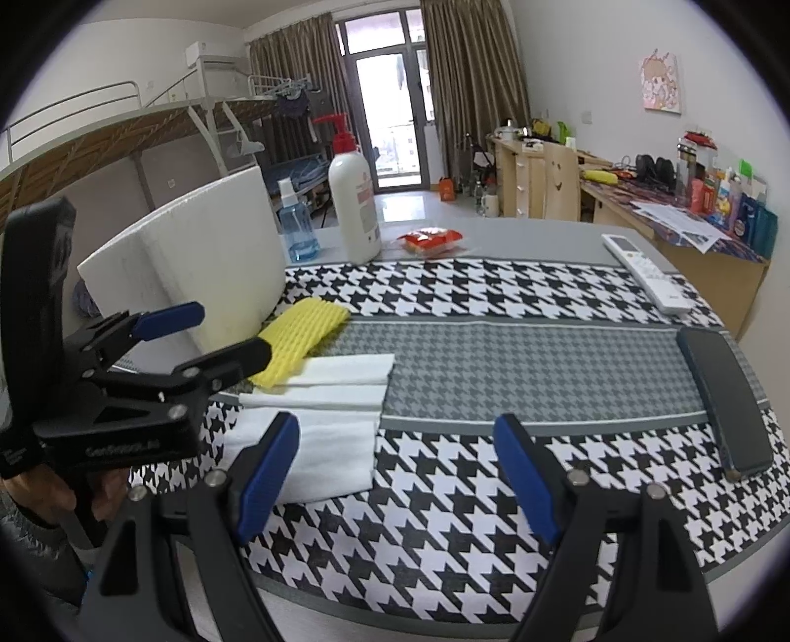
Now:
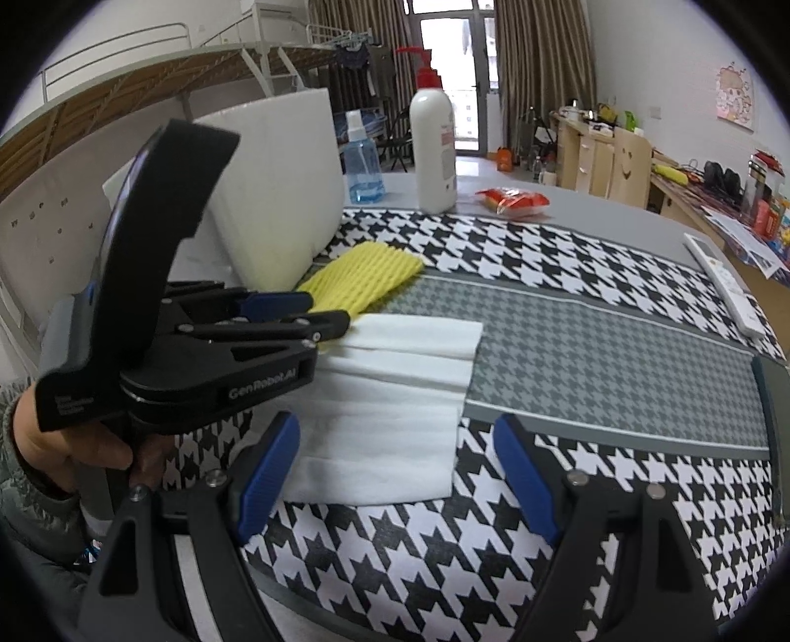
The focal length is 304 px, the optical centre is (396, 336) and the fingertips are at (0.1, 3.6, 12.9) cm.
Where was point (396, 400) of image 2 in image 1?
[328, 422]
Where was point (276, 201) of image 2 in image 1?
[222, 279]
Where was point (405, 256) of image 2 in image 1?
[333, 307]
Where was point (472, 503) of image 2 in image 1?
[391, 492]
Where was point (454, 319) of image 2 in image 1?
[372, 354]
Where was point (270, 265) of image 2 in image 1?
[222, 336]
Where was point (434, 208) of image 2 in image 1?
[360, 259]
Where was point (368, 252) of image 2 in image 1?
[303, 307]
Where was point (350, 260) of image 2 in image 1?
[290, 316]
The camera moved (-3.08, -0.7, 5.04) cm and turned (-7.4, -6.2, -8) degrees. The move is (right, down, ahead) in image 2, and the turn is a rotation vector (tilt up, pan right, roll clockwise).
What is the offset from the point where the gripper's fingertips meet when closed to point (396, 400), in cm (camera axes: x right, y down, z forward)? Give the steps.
Same point in image 1: (328, 422)
Lens distortion: too large to triangulate
Depth by eye ≈ 16.1 cm
Right of the camera = (x - centre x) × depth / focal length = (396 - 396) × 16.1 / 304 = 0.0 cm
Down from the camera = (y - centre y) × depth / focal length = (400 - 336) × 16.1 / 304 = 3.4 cm
Offset = (right, down, depth) - fingertips = (0.0, 3.4, 16.1) - (0.1, 3.6, 12.9) = (-0.1, -0.2, 3.2) cm
Would closing now pinch that exact spot? no
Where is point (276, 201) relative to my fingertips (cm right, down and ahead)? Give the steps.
Same point in image 1: (222, 279)
Lens distortion: too large to triangulate
Depth by eye ≈ 19.8 cm
Right of the camera ≈ -8.9 cm
Down from the camera ≈ -10.1 cm
Offset = (right, down, depth) - fingertips = (-8.9, -10.1, 19.8) - (0.1, 3.6, 12.9) = (-9.0, -13.7, 6.9) cm
Would closing now pinch that exact spot? no
